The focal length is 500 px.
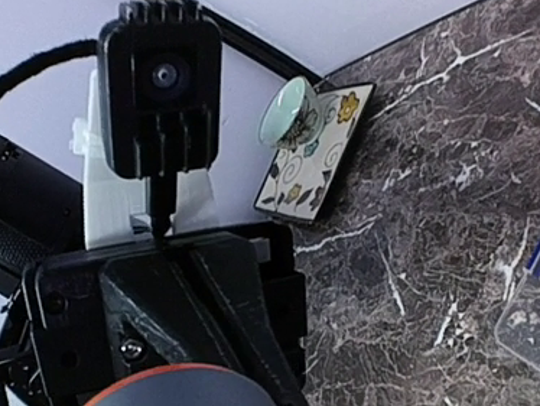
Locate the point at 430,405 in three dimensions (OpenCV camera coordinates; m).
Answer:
(0.131, 0.156, 0.356)

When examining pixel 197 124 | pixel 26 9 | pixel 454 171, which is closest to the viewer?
pixel 197 124

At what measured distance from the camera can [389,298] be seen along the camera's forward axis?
1.518ft

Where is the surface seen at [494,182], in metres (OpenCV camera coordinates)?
(0.199, -0.021, 0.410)

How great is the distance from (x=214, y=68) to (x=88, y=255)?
0.07 metres

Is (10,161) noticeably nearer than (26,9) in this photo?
Yes

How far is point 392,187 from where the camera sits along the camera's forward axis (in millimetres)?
540

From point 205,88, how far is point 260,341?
0.07 metres

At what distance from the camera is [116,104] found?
0.14 metres

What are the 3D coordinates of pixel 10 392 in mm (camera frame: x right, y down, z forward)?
(-153, 111, 250)

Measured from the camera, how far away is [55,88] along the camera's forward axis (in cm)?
71.1

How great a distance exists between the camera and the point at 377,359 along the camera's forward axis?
1.425ft

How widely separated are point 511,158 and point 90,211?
36.6 cm

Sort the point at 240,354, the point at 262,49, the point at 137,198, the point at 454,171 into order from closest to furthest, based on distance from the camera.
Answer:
the point at 240,354 < the point at 137,198 < the point at 454,171 < the point at 262,49

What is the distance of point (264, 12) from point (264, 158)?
24.9cm

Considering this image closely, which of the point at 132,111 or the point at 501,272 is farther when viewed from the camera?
the point at 501,272

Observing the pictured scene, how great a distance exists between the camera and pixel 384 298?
46.7 cm

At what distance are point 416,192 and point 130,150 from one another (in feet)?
1.32

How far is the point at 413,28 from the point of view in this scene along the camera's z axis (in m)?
0.68

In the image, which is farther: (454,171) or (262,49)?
(262,49)

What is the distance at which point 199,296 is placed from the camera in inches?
5.55

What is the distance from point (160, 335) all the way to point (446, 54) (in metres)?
0.54

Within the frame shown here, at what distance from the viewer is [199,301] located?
0.13 metres
